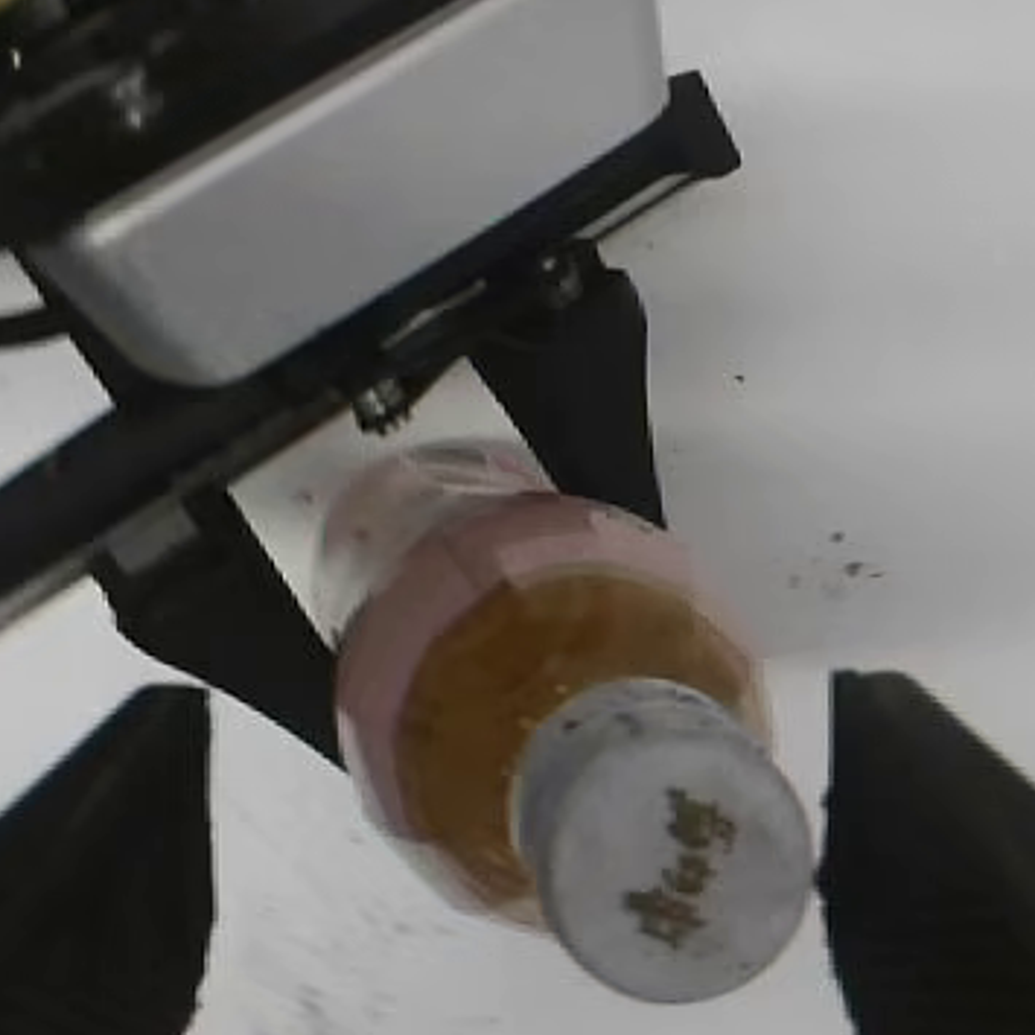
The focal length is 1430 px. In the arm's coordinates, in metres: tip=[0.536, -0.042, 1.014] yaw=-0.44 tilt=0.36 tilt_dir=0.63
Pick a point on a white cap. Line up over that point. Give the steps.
White cap: at (663, 832)
Going straight down, the gripper lands at: (425, 620)
Offset right in the picture: about 0.018 m
Offset up in the picture: about -0.013 m
Picture right, in the arm's axes = (cos(yaw), sin(yaw)) = (cos(-0.44), sin(-0.44)) = (0.905, -0.426)
Picture up, in the arm's axes = (-sin(yaw), cos(yaw)) = (0.426, 0.905)
Move = offset right * picture right + offset up * picture up = 0.018 * (0.905, -0.426) + (-0.013) * (0.426, 0.905) = (0.011, -0.019) m
Goal = tip + move = (0.536, -0.042) + (0.011, -0.019) = (0.547, -0.061) m
Length of the move = sqrt(0.011^2 + (-0.019)^2) = 0.022 m
Lined up already (within 0.02 m)? 0.022 >= 0.02, so no
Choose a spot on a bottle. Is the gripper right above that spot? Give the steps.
Bottle: at (552, 718)
Going straight down, the gripper lands at: (425, 620)
Offset right in the picture: about 0.011 m
Offset up in the picture: about -0.005 m
Picture right, in the arm's axes = (cos(yaw), sin(yaw)) = (cos(-0.44), sin(-0.44)) = (0.905, -0.426)
Picture up, in the arm's axes = (-sin(yaw), cos(yaw)) = (0.426, 0.905)
Move = offset right * picture right + offset up * picture up = 0.011 * (0.905, -0.426) + (-0.005) * (0.426, 0.905) = (0.008, -0.009) m
Goal = tip + move = (0.536, -0.042) + (0.008, -0.009) = (0.544, -0.051) m
Length of the move = sqrt(0.008^2 + (-0.009)^2) = 0.012 m
Lined up (within 0.02 m)? 0.012 < 0.02, so yes
